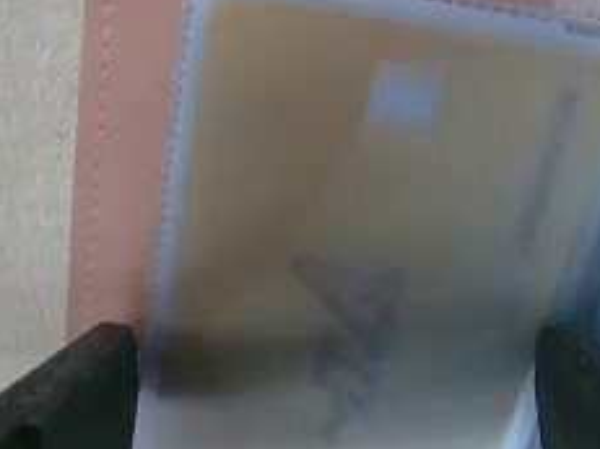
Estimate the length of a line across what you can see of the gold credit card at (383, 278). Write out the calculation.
Physical size ≈ 5.9 cm
Edge pixels: (163, 249), (556, 301)
Size in the image = √((556 - 163)² + (301 - 249)²) = 396 px
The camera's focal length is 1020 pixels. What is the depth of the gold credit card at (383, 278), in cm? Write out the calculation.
Distance from the camera = focal length · physical size / size in the image = 1020 · 5.9 / 396 = 15.2 cm
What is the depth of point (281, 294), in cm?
15.4
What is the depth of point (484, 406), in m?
0.16
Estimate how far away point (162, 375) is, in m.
0.16
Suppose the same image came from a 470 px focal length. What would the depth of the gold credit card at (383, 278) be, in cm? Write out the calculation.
Distance from the camera = focal length · physical size / size in the image = 470 · 5.9 / 396 = 7.0 cm
